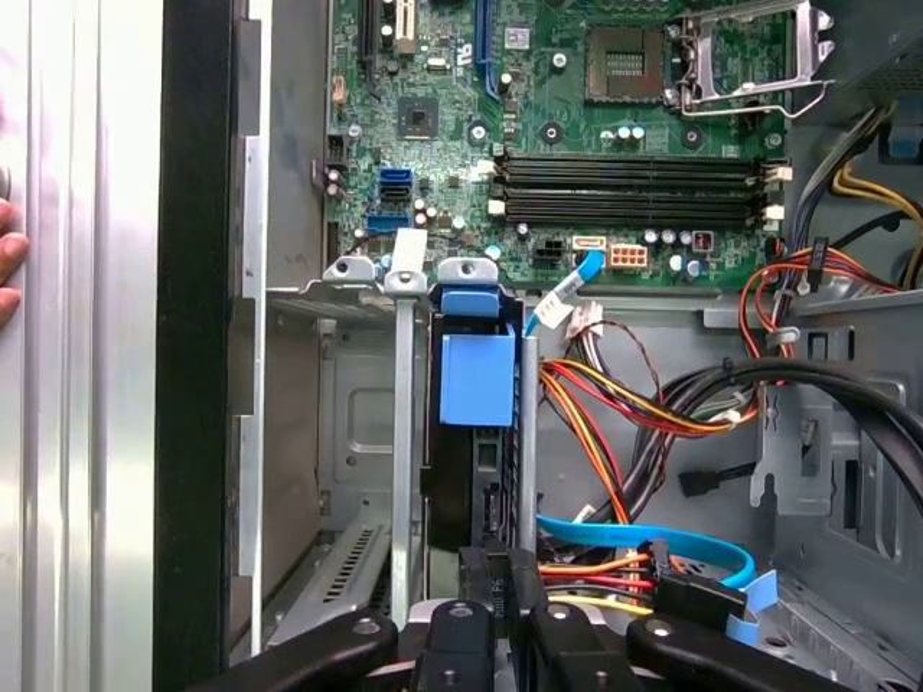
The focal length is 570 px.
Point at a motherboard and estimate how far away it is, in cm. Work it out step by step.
Position in the image: (514, 129)
Edge pixels: (328, 144), (785, 144)
Size in pixels = 785 - 328 = 457 px
Real size ≈ 24.2 cm
Distance from the camera = focal length × real size / size in pixels = 570 × 24.2 / 457 = 30.2 cm
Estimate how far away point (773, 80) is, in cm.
30.0
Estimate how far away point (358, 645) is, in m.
0.10
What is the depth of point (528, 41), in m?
0.30
